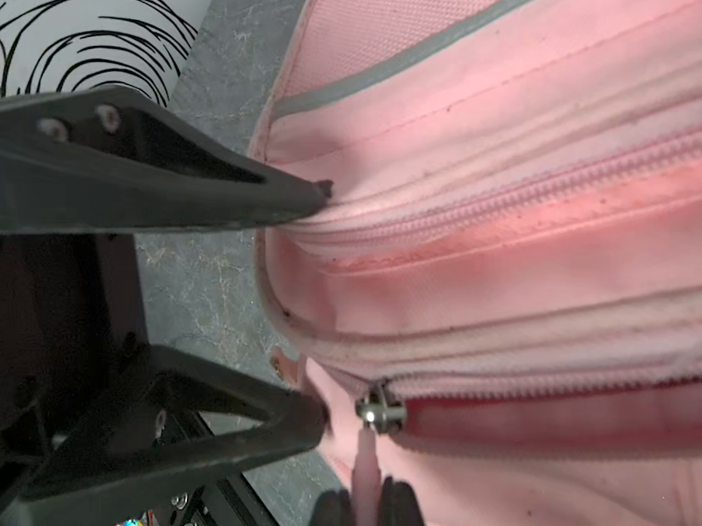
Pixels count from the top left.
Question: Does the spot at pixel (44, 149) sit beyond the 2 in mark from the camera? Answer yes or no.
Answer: Yes.

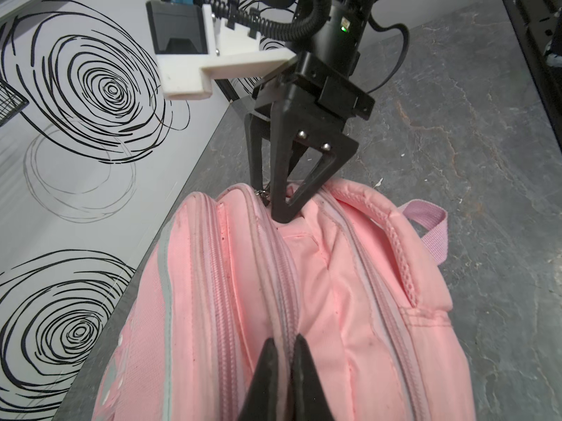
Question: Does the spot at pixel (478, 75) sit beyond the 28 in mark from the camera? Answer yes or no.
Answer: No.

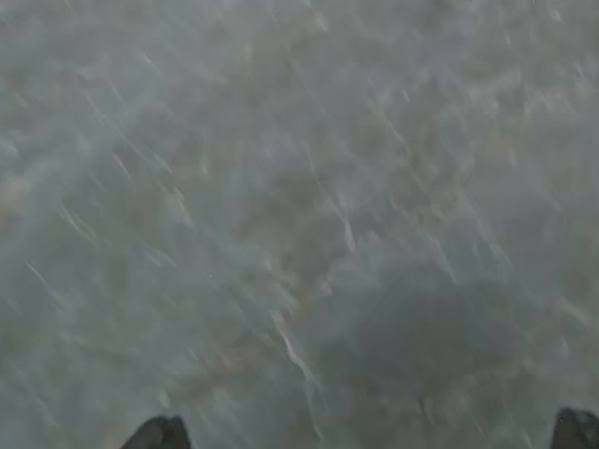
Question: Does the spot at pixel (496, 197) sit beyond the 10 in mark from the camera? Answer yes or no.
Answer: No.

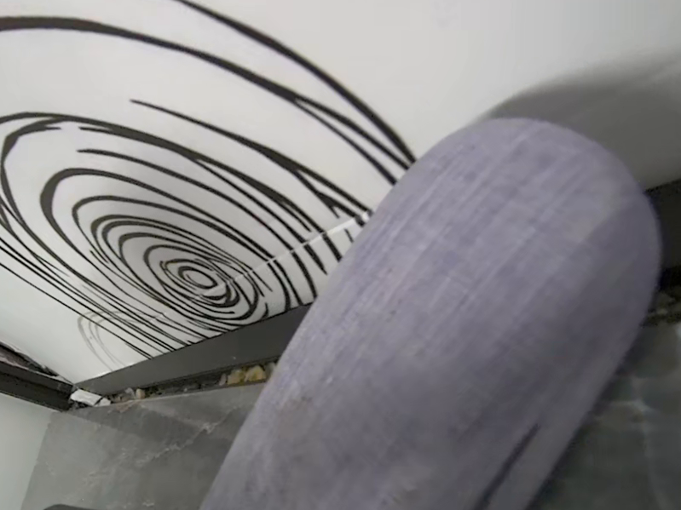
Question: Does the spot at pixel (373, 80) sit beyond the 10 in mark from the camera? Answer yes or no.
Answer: No.

